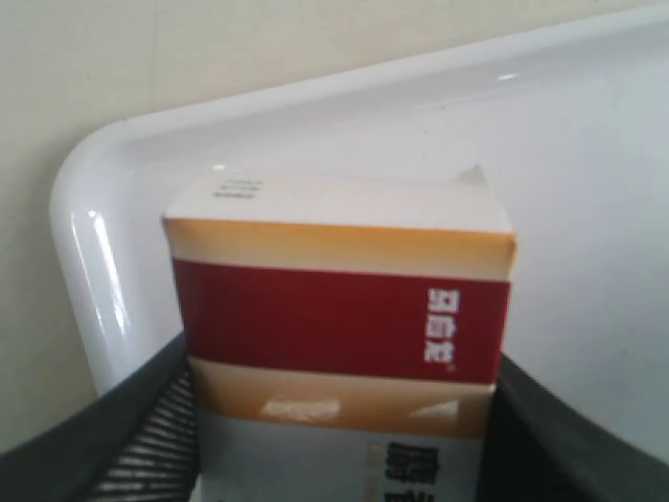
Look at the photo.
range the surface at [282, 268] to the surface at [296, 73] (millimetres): 112
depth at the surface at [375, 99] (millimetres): 178
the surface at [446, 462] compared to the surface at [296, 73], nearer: surface at [446, 462]
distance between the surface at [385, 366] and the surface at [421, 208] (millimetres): 28
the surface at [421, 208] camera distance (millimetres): 88
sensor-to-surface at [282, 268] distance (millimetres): 83
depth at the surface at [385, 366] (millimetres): 89
